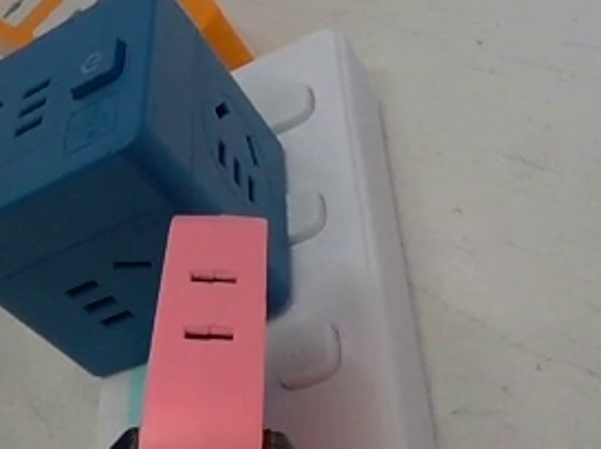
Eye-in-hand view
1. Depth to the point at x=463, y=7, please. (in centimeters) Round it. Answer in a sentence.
The image puts the point at x=463, y=7 at a depth of 29cm.
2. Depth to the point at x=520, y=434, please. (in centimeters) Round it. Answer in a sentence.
The image puts the point at x=520, y=434 at a depth of 19cm.
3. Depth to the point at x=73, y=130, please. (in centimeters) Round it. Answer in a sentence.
The image puts the point at x=73, y=130 at a depth of 18cm.
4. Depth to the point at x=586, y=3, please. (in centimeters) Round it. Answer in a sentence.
The image puts the point at x=586, y=3 at a depth of 27cm.
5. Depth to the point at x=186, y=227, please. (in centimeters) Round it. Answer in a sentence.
The image puts the point at x=186, y=227 at a depth of 14cm.
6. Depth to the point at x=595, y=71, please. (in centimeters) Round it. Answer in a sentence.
The image puts the point at x=595, y=71 at a depth of 25cm.
